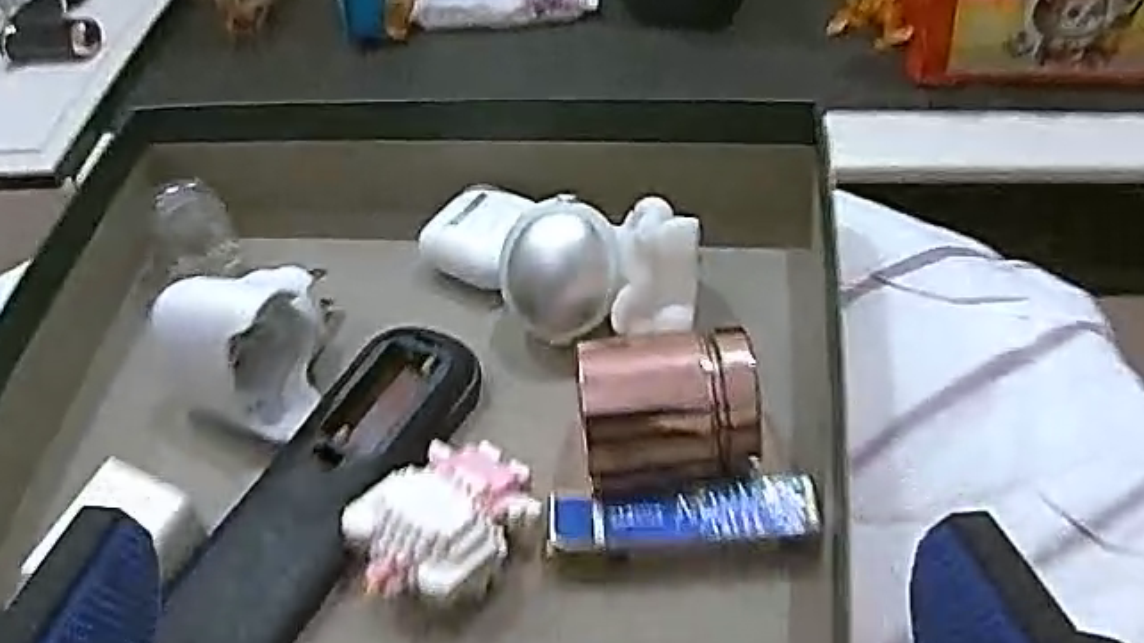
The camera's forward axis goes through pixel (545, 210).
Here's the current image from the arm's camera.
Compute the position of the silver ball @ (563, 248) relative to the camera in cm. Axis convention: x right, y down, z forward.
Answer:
(1.2, 0.4, 36.4)
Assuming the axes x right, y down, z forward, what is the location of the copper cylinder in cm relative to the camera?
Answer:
(3.8, 4.7, 31.0)
